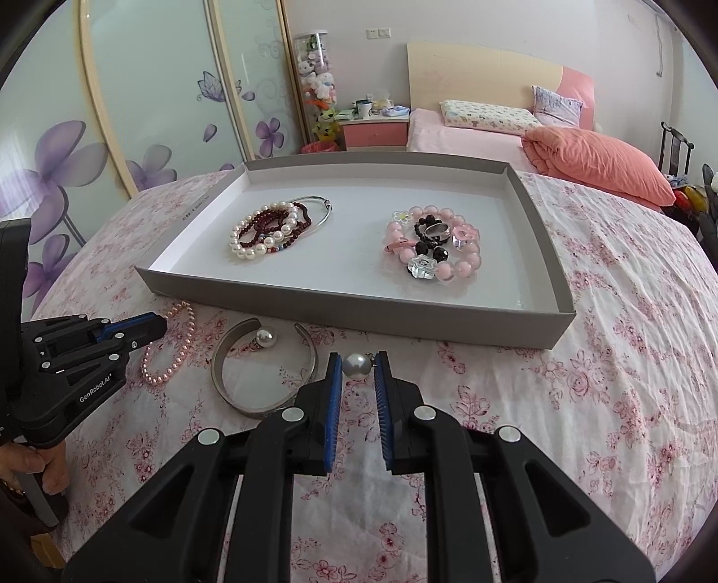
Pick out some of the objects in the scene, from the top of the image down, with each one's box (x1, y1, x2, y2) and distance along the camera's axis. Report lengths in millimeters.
white patterned pillow: [533, 86, 584, 128], 1253 mm
white patterned pillow: [440, 100, 542, 136], 1269 mm
pink nightstand: [339, 115, 409, 151], 1643 mm
pink pearl bracelet: [384, 205, 482, 281], 178 mm
black bead bracelet: [414, 214, 450, 251], 198 mm
pink pearl bracelet: [141, 301, 195, 386], 170 mm
thin silver bangle: [210, 318, 318, 418], 169 mm

